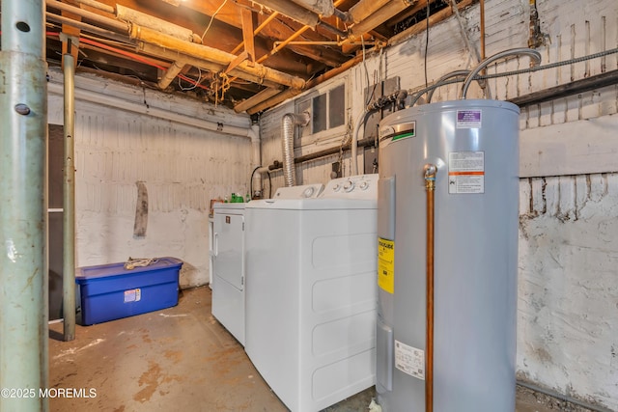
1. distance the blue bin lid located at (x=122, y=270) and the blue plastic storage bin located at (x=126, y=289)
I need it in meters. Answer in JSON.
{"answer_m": 0.16}
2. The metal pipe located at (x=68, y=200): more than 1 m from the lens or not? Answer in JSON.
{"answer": true}
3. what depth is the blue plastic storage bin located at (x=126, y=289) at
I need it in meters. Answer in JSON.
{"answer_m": 2.59}
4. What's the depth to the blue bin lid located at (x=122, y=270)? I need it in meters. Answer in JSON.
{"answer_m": 2.61}
